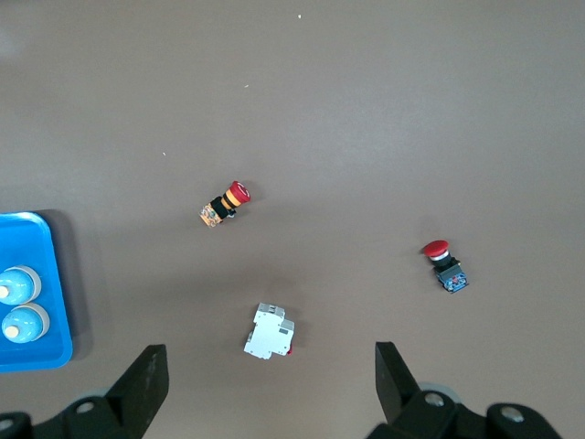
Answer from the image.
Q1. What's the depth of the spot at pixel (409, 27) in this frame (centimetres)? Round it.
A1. About 52 centimetres from the camera.

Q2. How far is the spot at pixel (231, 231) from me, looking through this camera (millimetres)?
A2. Close to 570 millimetres.

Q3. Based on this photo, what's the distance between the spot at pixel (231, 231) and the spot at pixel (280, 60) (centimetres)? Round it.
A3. Roughly 27 centimetres in a straight line.

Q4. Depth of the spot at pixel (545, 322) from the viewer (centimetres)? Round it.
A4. 57 centimetres from the camera.

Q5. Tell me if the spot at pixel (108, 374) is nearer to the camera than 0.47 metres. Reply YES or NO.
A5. NO

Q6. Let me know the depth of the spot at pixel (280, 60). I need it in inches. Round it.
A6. 21 inches.

